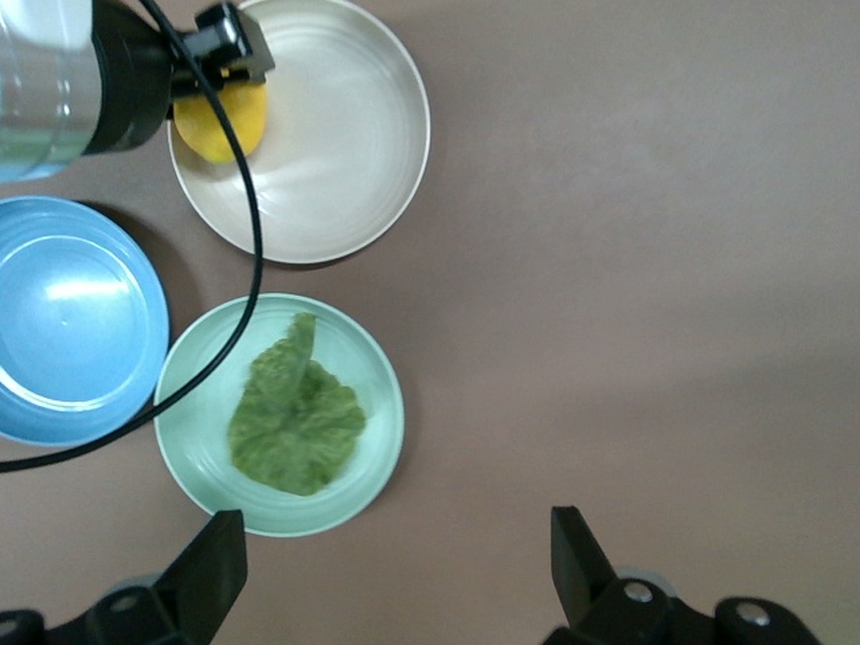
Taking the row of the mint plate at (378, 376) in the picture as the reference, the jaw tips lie below it.
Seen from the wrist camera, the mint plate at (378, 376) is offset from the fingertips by 3 centimeters left.
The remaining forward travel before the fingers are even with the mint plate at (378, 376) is 25 centimeters.
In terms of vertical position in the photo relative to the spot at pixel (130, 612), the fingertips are further up.
